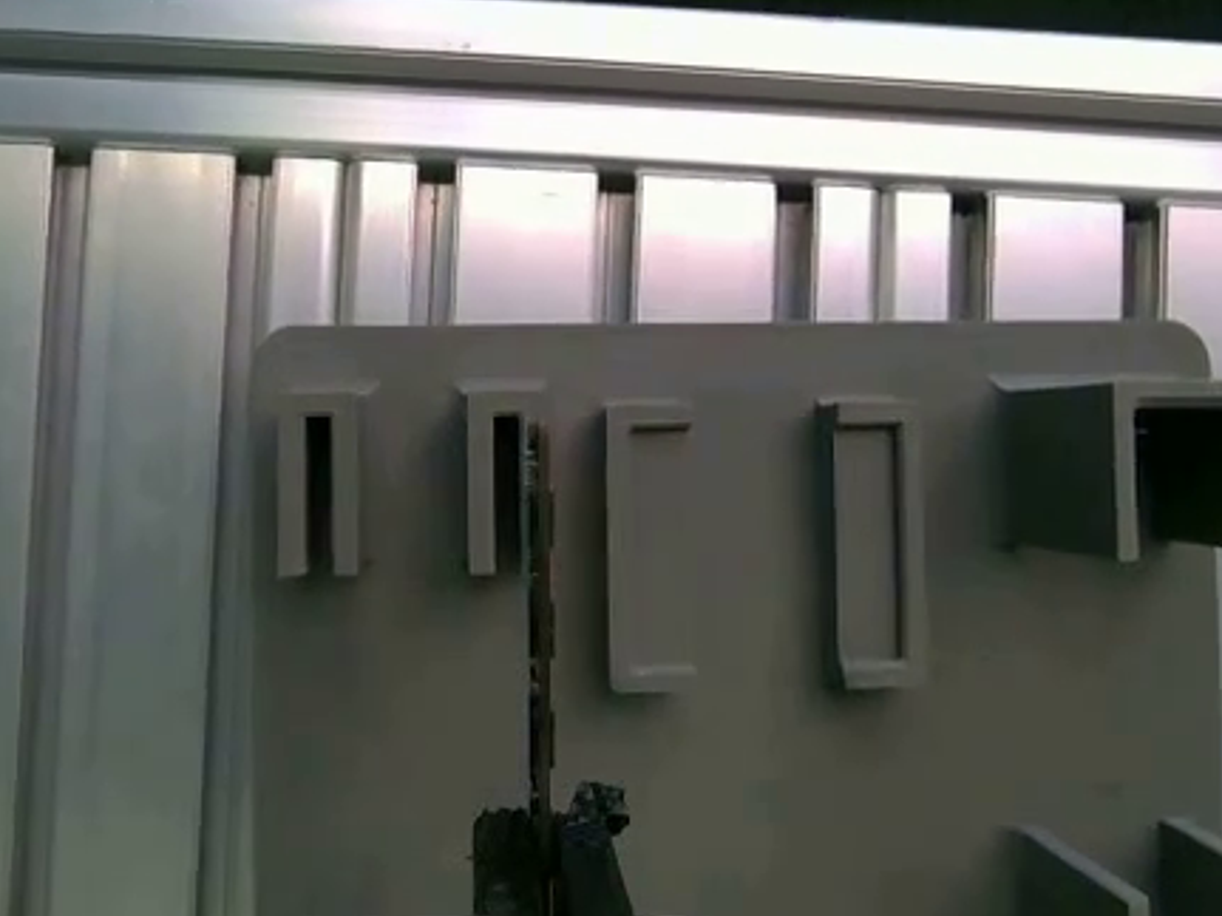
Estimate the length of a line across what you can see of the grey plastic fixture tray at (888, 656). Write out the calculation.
Actual size ~ 20.7 cm
Edge pixels: (256, 686), (1217, 686)
Apparent size = 1217 - 256 = 961 px
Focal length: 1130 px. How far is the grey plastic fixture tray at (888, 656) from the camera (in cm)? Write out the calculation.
Distance = focal length * actual size / apparent size = 1130 * 20.7 / 961 = 24.3 cm
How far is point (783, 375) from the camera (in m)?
0.239
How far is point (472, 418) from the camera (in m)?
0.226
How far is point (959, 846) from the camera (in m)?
0.237
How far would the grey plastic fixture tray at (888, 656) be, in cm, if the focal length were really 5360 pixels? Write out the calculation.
Distance = focal length * actual size / apparent size = 5360 * 20.7 / 961 = 115.5 cm
